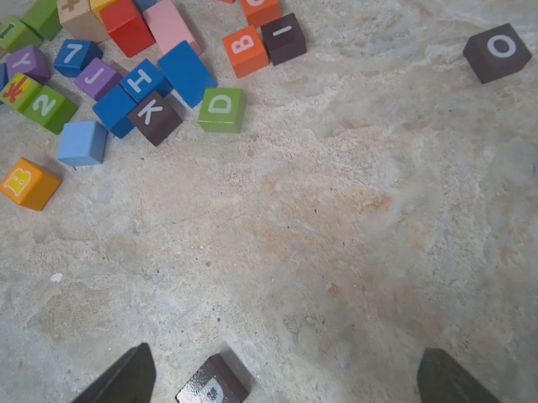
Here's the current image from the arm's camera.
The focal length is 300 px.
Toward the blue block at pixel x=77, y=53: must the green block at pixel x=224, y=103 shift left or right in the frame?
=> left
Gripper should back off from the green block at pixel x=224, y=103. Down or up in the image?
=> down
